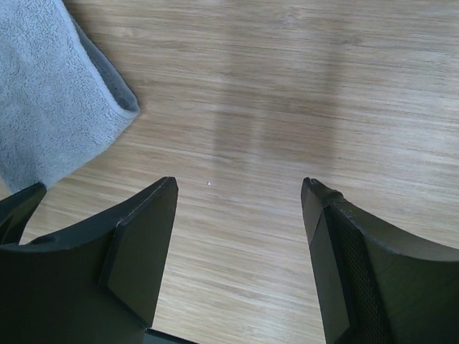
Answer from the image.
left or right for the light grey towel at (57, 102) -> Left!
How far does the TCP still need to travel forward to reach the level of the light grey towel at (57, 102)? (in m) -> Approximately 0.074 metres.
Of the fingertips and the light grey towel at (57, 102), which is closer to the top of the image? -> The light grey towel at (57, 102).
